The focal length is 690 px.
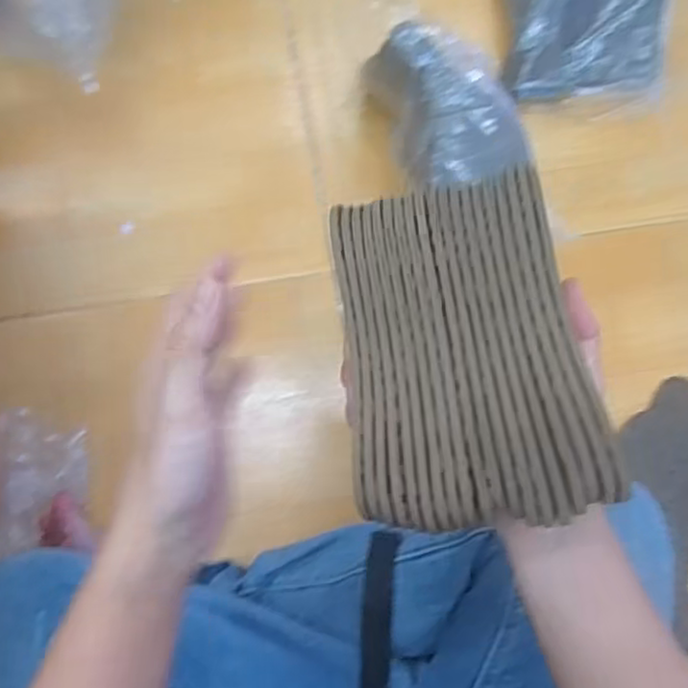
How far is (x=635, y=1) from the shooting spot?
811 millimetres

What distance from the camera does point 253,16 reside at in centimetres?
84.7

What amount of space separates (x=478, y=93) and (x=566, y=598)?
1.609 ft

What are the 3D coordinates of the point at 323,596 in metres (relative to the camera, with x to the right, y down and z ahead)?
(-0.018, 0.205, 0.543)

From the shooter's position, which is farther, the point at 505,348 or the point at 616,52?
the point at 616,52

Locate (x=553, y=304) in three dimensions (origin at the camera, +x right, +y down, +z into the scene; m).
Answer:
(0.098, -0.017, 0.334)

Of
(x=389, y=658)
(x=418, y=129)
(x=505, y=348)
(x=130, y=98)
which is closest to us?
(x=505, y=348)

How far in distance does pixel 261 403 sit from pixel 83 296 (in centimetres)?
22.9

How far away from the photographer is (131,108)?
769mm

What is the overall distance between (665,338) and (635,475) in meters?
0.152

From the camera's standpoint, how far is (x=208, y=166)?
75.3 cm

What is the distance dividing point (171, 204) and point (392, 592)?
0.466m

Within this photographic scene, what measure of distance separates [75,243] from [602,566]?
0.618 m

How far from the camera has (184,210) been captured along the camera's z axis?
2.437 ft

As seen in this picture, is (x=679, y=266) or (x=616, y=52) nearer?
(x=679, y=266)

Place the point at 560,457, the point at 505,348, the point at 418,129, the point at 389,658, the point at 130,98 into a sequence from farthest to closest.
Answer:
the point at 130,98
the point at 418,129
the point at 389,658
the point at 505,348
the point at 560,457

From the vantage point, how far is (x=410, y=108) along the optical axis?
0.696 metres

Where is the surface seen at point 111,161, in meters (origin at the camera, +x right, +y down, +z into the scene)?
(-0.259, -0.198, 0.758)

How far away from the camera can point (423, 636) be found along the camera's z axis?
51.5cm

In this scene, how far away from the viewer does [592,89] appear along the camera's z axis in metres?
0.819

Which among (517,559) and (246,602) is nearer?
(517,559)

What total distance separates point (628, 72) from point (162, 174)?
53.6 cm

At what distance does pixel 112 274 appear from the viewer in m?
0.732
